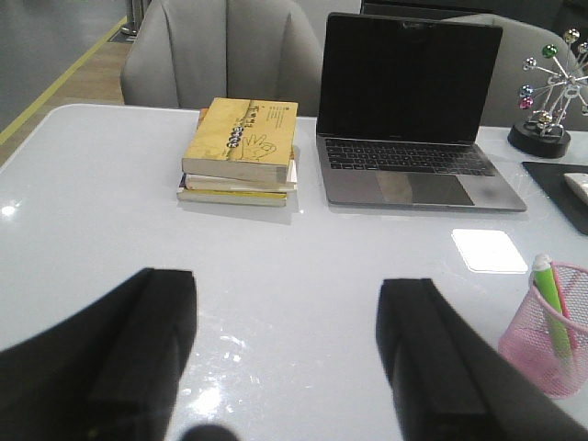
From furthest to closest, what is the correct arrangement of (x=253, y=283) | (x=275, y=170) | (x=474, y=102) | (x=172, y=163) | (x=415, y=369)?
(x=474, y=102), (x=172, y=163), (x=275, y=170), (x=253, y=283), (x=415, y=369)

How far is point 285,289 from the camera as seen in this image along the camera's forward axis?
51.3 centimetres

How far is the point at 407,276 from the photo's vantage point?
0.550 meters

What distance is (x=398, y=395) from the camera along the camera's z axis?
0.090m

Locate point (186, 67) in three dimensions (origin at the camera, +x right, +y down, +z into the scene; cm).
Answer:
(-25.5, -31.4, 107.2)

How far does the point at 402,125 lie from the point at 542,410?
783mm

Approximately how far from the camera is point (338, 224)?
0.621 meters

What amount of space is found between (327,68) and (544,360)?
0.535m

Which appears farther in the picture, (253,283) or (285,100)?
(285,100)

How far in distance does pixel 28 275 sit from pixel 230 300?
0.732 ft

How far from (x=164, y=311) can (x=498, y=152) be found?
2.805 ft

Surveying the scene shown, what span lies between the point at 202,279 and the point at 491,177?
503 millimetres

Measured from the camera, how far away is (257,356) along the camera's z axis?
44.1cm

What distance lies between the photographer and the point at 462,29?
752mm

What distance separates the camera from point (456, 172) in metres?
0.747

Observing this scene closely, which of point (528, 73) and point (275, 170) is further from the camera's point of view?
point (528, 73)

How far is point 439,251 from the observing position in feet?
1.948

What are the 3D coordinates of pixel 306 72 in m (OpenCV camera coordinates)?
(0.027, -0.298, 1.050)

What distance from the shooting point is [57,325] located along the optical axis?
3.21 inches

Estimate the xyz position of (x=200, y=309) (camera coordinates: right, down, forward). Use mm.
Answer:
(-100, 116, 480)

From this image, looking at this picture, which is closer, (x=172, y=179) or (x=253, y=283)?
(x=253, y=283)

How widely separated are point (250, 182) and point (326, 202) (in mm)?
118

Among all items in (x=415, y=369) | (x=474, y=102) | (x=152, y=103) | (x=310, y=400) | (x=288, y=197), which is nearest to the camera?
(x=415, y=369)
